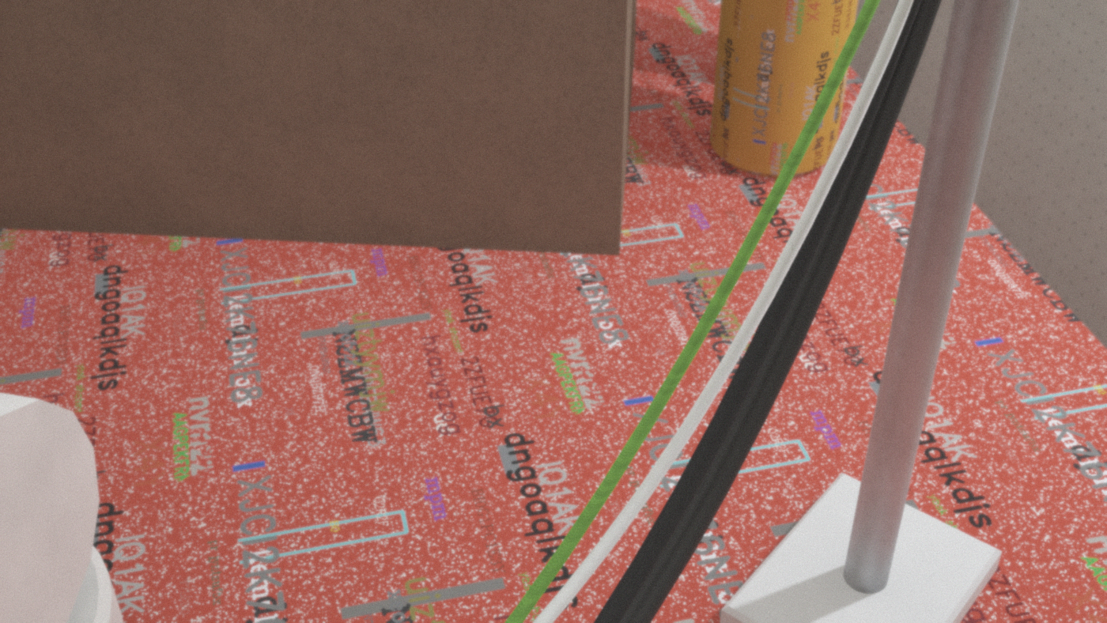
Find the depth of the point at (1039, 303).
70.4 cm
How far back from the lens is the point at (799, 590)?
53.1 cm
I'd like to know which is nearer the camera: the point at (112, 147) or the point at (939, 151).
The point at (939, 151)
